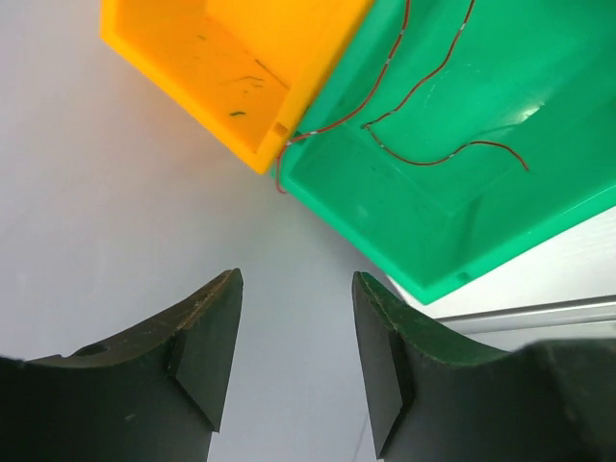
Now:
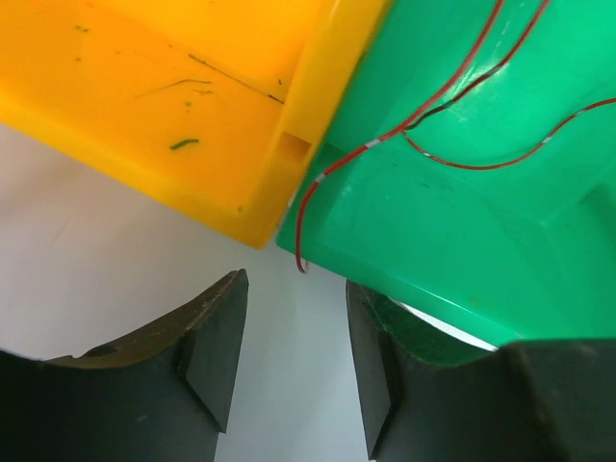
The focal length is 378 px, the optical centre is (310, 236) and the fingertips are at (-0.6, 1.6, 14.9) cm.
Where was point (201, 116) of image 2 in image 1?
[251, 100]
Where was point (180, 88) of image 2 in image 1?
[244, 81]
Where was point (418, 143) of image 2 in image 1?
[377, 137]
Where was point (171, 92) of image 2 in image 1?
[239, 83]
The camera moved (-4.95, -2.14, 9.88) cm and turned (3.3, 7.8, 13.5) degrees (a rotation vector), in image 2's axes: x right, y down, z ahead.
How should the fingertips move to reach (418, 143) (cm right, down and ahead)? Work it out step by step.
In image 1: (377, 137)
Lens distortion: small
Corrected for the turn = (377, 137) rotated by (-3.3, -7.8, -13.5) degrees = (303, 154)
Shift in x = 303 - 418 = -115 px
Pixels from centre = 303 - 310 = -7 px
Depth = (focal length * move right - pixels from centre * move ahead) / shift = (378 * (-4.95) - (-7) * 9.88) / (-115) = (-1871.1 - (-69.16)) / (-115) = -1801.94 / (-115) = 15.7 cm
Right of the camera = (x - centre x) * depth / focal length = (418 - 310) * 15.7 / 378 = 4.5 cm
Down from the camera = (y - centre y) * depth / focal length = (143 - 236) * 15.7 / 378 = -3.9 cm
Offset = (right, down, depth) - fingertips = (4.5, -3.9, 15.7) - (-0.6, 1.6, 14.9) = (5.1, -5.5, 0.8) cm
Between the fingers? no
